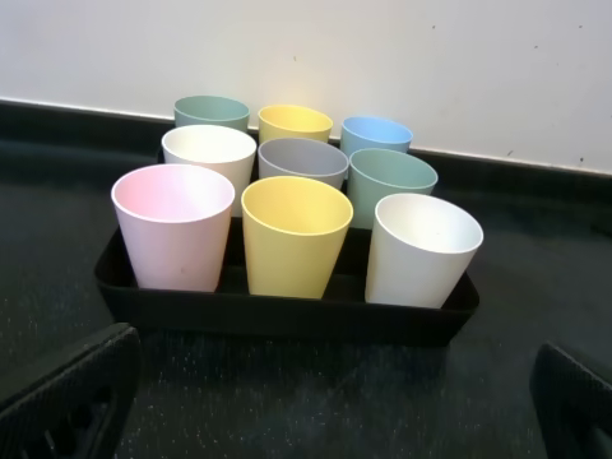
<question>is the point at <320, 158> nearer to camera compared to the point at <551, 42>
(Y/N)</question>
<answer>Y</answer>
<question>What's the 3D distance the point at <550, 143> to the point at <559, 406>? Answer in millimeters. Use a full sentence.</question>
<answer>The real-world distance between the point at <550, 143> and the point at <559, 406> is approximately 521 mm.</answer>
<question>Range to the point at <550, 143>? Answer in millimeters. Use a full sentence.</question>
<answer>The camera depth at the point at <550, 143> is 507 mm.</answer>
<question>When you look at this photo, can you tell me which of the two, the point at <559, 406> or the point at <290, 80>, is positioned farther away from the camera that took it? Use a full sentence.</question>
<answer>In terms of distance to the camera, between the point at <559, 406> and the point at <290, 80> the larger belongs to the point at <290, 80>.</answer>
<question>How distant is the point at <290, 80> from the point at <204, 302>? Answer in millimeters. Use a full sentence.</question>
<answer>The actual distance between the point at <204, 302> and the point at <290, 80> is close to 289 mm.</answer>
